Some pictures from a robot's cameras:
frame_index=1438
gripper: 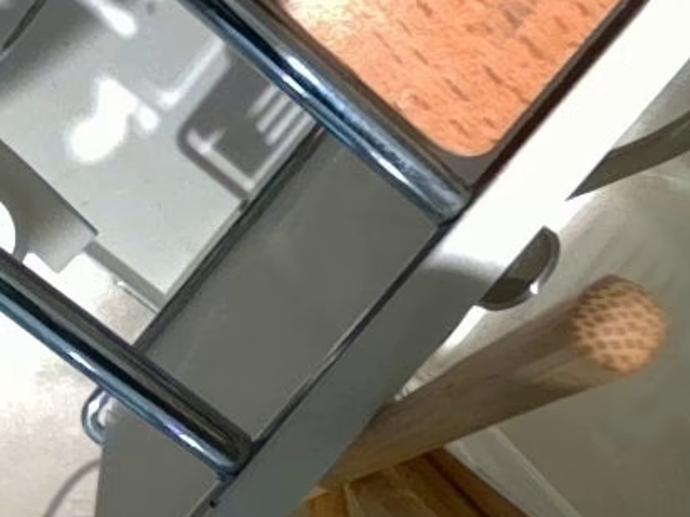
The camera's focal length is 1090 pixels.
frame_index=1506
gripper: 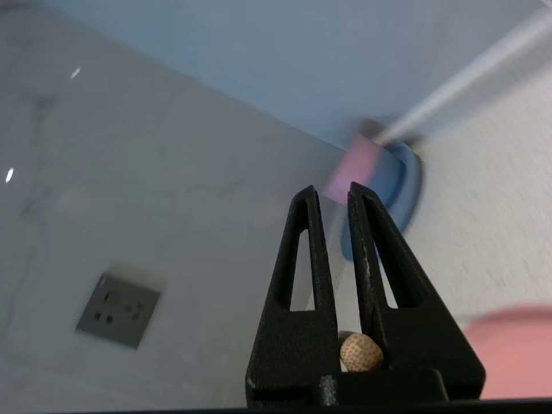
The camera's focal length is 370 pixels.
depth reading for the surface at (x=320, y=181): 0.697 metres
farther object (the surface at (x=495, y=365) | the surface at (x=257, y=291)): The surface at (x=257, y=291)
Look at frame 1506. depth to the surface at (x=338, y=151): 0.712 metres
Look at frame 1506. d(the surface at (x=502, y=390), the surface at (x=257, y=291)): 0.419 metres
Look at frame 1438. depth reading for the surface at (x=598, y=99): 0.150 metres
